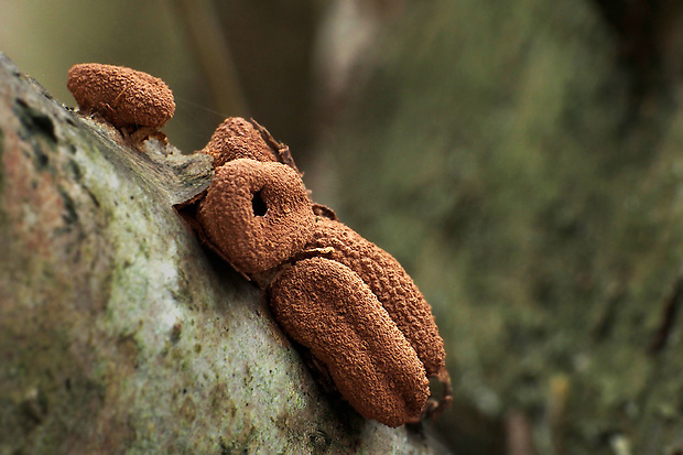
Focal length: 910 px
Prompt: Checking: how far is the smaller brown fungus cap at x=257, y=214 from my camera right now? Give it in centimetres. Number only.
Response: 7.2

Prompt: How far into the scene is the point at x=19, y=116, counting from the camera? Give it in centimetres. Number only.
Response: 5.8

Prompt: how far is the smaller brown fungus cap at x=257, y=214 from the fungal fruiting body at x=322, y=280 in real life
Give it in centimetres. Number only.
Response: 0.7

